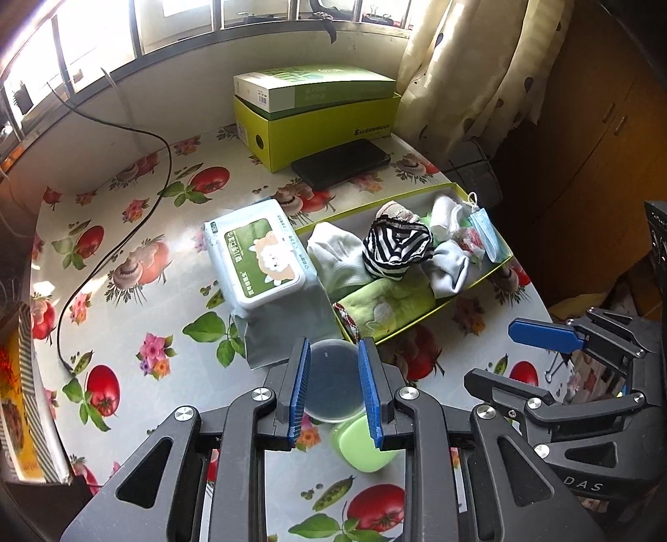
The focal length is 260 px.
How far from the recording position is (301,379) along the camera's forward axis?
9.2cm

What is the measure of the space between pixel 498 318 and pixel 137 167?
0.677 meters

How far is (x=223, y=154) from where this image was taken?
393 millimetres

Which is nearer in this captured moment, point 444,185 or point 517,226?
point 444,185

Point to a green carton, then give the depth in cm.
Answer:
(317, 84), 28.0 cm

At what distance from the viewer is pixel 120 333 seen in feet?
0.779

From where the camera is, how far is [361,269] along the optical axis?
274 millimetres

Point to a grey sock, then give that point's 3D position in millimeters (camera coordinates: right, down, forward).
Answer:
(452,267), at (134, -14, 262)

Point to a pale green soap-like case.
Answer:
(363, 444)

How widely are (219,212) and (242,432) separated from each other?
332 mm

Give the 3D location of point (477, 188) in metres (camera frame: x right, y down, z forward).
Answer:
(0.452, -0.282, 0.664)

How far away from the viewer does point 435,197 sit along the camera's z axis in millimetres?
364

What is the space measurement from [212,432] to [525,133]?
1081 mm

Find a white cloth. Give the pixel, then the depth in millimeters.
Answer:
[334, 254], 263 millimeters

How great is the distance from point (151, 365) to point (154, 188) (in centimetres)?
30.0

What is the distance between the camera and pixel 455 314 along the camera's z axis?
297 mm

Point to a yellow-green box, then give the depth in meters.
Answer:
(329, 129), 0.368 meters

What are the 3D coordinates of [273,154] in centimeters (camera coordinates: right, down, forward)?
(-8.8, -18.8, 34.7)

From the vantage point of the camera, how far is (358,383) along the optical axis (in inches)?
7.80

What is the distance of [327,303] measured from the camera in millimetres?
239

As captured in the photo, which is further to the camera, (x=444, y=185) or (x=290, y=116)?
(x=444, y=185)

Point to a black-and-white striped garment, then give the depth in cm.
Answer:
[396,246], 25.4 cm

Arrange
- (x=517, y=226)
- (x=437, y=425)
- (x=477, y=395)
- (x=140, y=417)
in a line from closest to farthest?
1. (x=437, y=425)
2. (x=477, y=395)
3. (x=140, y=417)
4. (x=517, y=226)
